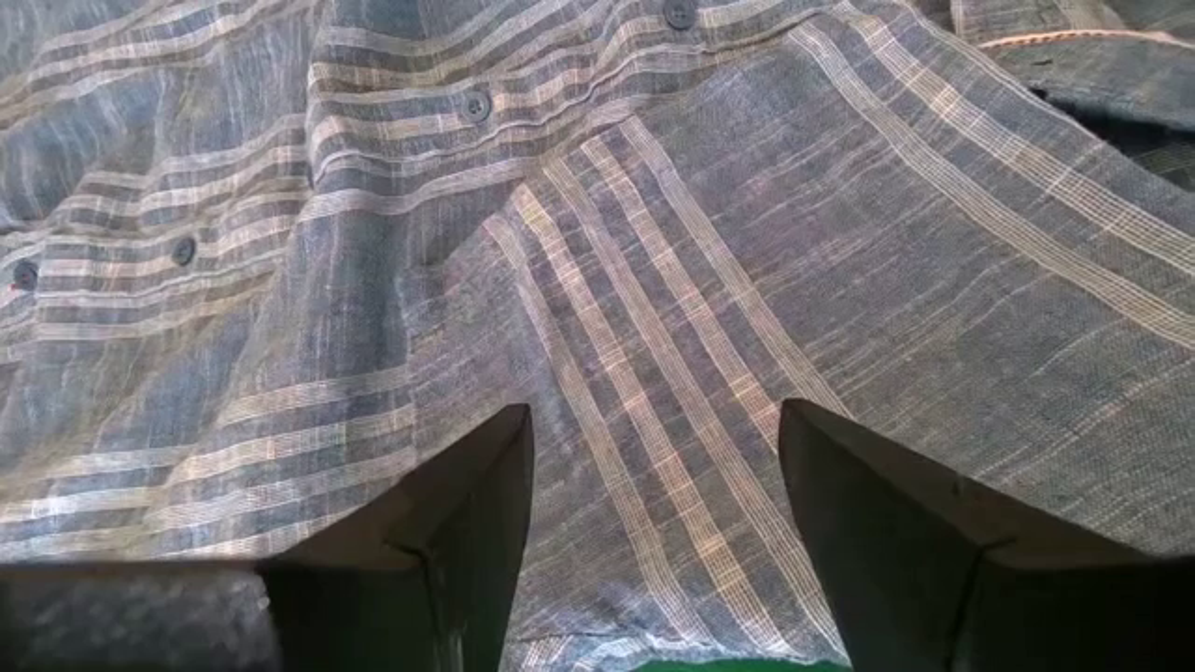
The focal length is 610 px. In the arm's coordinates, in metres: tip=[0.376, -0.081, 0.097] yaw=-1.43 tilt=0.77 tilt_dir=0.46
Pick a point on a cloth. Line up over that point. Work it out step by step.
Cloth: at (766, 206)
Going straight down, the gripper lands at: (706, 488)
Offset right in the image ≈ 0.025 m
Offset up in the image ≈ 0.093 m
Image right, in the arm's axes = (cos(yaw), sin(yaw)) = (cos(-1.43), sin(-1.43)) = (0.140, -0.990)
Image up, in the arm's axes = (-sin(yaw), cos(yaw)) = (0.990, 0.140)
Move = offset right × image right + offset up × image up = 0.025 × (0.140, -0.990) + 0.093 × (0.990, 0.140) = (0.096, -0.012) m
New position = tip + move = (0.376, -0.081) + (0.096, -0.012) = (0.472, -0.093) m
Length of the move = √(0.096² + (-0.012)²) = 0.097 m
Lined up before moving (within 0.02 m)? 0.097 ≥ 0.02, so no
